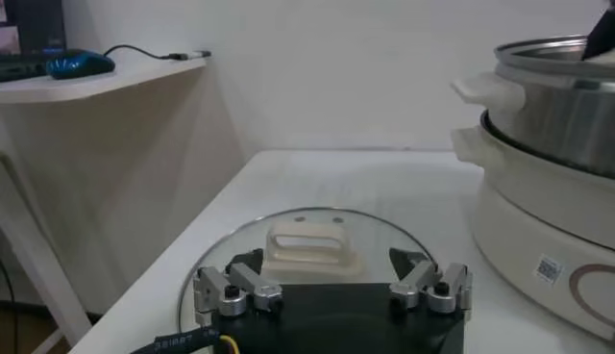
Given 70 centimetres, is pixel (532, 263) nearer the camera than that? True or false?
true

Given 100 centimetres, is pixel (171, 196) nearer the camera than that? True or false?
true

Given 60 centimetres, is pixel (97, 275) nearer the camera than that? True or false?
false

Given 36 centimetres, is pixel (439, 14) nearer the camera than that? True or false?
false

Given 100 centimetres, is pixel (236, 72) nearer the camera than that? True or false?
true

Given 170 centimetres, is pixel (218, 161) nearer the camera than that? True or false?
true

